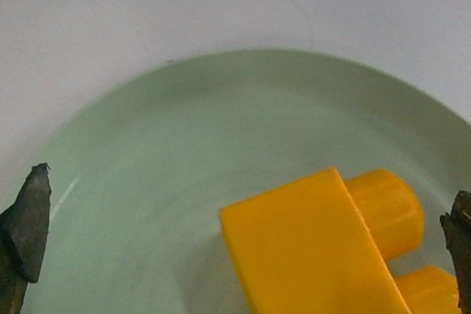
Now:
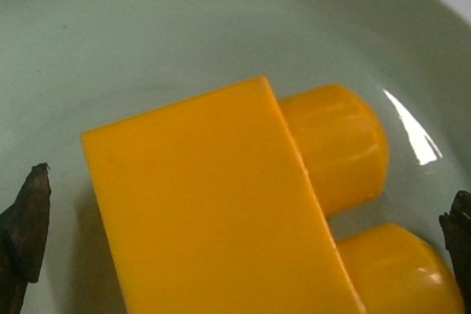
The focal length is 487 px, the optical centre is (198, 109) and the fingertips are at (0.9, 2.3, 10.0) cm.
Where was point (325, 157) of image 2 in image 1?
[380, 219]
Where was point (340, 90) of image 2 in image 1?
[385, 173]
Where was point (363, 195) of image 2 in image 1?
[408, 245]
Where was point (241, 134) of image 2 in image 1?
[321, 206]
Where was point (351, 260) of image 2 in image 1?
[405, 290]
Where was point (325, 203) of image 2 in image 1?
[383, 252]
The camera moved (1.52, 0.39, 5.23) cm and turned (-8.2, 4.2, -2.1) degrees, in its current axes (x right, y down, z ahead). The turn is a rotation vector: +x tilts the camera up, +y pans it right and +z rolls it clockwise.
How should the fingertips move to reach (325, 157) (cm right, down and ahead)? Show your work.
Same point in image 1: (380, 219)
Lens distortion: small
Corrected for the turn = (380, 219) rotated by (8.2, -4.2, 2.1) degrees = (334, 151)
Disparity in x = 334 - 325 = 9 px, too small to triangulate
Estimated depth ≈ 9.1 cm
Right of the camera = (x - centre x) * depth / focal length = (325 - 198) * 9.1 / 487 = 2.4 cm
Down from the camera = (y - centre y) * depth / focal length = (157 - 109) * 9.1 / 487 = 0.9 cm
From the fingertips = (right, down, depth) - fingertips = (2.4, 0.9, 9.1) - (0.9, 2.3, 10.0) = (1.5, -1.4, -0.9) cm
Between the fingers? maybe
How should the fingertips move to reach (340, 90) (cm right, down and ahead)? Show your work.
Same point in image 1: (385, 173)
Lens distortion: small
Corrected for the turn = (385, 173) rotated by (8.2, -4.2, 2.1) degrees = (342, 108)
Disparity in y = 108 - 90 = 18 px
Pixels from centre = 108 - 109 = -1 px
Depth = (focal length * move down - pixels from centre * move ahead) / disparity = (487 * 0.39 - (-1) * 5.23) / 18 = (189.93 - (-5.23)) / 18 = 195.16 / 18 = 10.8 cm
Right of the camera = (x - centre x) * depth / focal length = (340 - 198) * 10.8 / 487 = 3.1 cm
Down from the camera = (y - centre y) * depth / focal length = (90 - 109) * 10.8 / 487 = -0.4 cm
From the fingertips = (right, down, depth) - fingertips = (3.1, -0.4, 10.8) - (0.9, 2.3, 10.0) = (2.2, -2.7, 0.8) cm
Between the fingers? no
